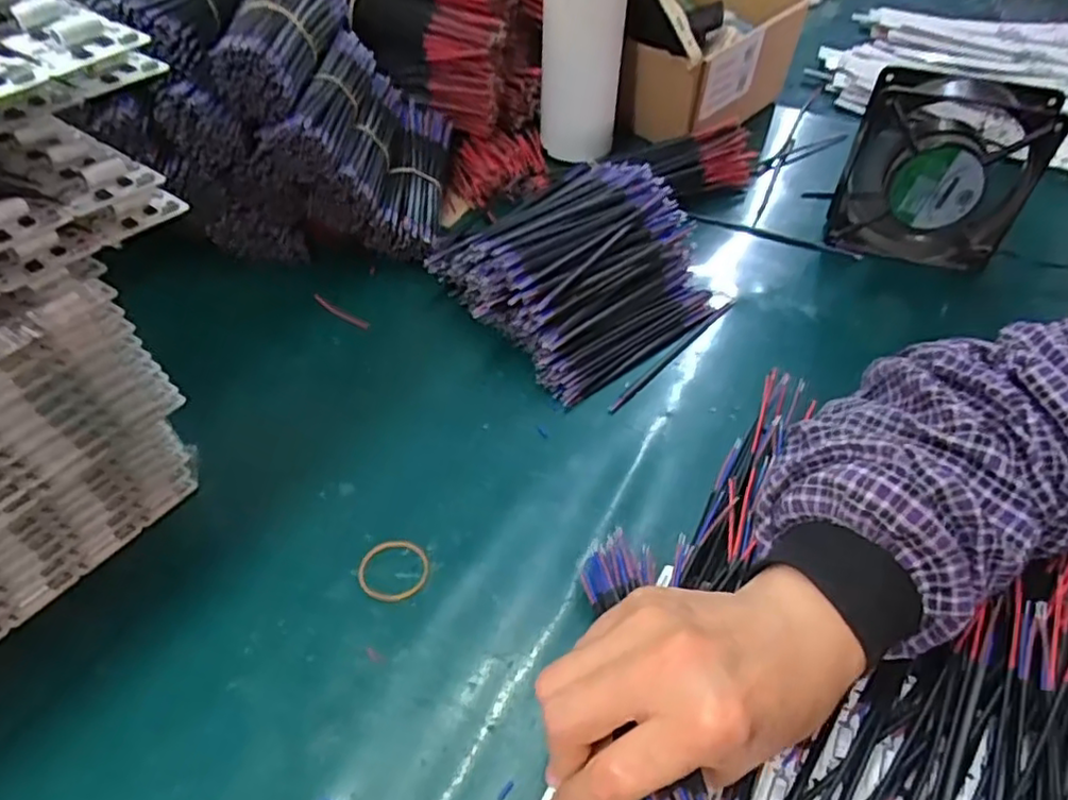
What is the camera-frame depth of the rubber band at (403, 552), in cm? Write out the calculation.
Edges: (356, 571), (431, 571)
Physical size across the line of sight ≈ 3.8 cm
Apparent size = 431 − 356 = 75 px
Focal length ≈ 690 px
Depth = focal length × physical size / apparent size = 690 × 3.8 / 75 = 35.0 cm
